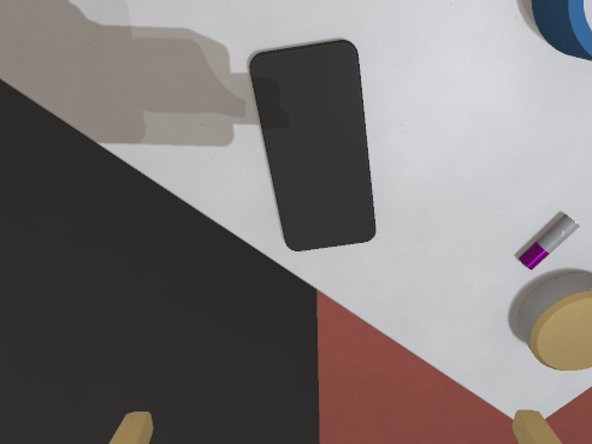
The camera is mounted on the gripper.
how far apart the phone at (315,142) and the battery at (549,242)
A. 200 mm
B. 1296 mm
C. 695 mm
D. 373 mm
A
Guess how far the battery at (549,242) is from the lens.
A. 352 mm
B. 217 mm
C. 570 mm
A
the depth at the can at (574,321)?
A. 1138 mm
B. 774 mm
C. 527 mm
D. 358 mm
D
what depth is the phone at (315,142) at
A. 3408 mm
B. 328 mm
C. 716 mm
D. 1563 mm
B
